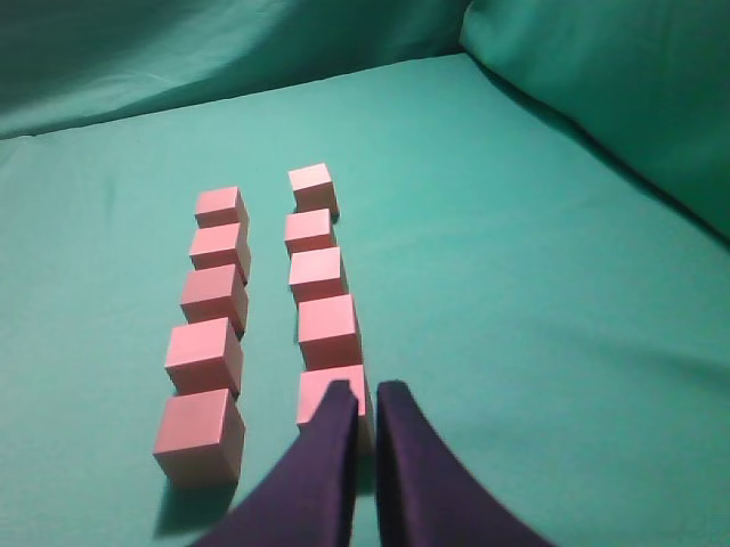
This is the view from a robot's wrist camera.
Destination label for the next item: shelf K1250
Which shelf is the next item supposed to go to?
K1250
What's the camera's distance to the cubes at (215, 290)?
Approximately 32.3 centimetres
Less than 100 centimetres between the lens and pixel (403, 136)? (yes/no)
Yes
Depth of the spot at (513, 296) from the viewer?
Approximately 31.6 centimetres
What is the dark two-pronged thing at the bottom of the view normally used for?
gripping and picking up objects
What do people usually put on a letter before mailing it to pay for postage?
a stamp
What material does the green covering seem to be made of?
fabric
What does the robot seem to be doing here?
arranging blocks in rows
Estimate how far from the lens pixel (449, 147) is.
Approximately 47.0 centimetres
